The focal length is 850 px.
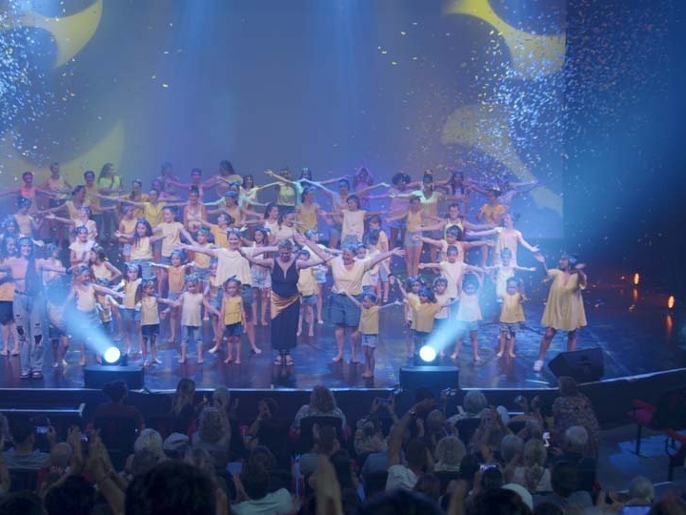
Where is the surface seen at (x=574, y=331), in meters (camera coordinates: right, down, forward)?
(2.99, 0.96, 11.13)

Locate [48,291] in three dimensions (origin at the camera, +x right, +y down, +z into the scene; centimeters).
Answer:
(-359, 41, 1017)

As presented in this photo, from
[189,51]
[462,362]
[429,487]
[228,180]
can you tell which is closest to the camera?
[429,487]

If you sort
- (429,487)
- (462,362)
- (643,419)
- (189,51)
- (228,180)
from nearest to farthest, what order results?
(429,487) → (643,419) → (462,362) → (228,180) → (189,51)

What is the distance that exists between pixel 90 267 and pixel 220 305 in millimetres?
1789

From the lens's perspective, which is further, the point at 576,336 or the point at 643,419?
the point at 576,336

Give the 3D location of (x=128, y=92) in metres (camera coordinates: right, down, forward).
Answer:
(-4.50, -3.45, 17.57)

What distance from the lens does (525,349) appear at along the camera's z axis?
470 inches

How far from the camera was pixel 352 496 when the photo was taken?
16.7 feet

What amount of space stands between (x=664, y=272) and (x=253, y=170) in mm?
8221

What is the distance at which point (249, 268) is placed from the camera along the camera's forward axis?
11.5 meters

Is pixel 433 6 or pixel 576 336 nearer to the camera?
pixel 576 336

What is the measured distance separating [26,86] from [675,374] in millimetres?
13340

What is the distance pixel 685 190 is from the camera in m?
14.1

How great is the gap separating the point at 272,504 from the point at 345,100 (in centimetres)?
1367

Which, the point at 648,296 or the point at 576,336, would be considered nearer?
the point at 576,336

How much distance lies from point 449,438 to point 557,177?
12.7 meters

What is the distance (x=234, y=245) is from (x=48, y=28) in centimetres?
881

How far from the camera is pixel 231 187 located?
1451cm

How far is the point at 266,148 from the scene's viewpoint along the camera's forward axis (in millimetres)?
17771

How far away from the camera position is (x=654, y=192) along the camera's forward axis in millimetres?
15046

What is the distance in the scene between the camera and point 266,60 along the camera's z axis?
17724 millimetres

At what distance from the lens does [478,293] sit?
44.5 feet
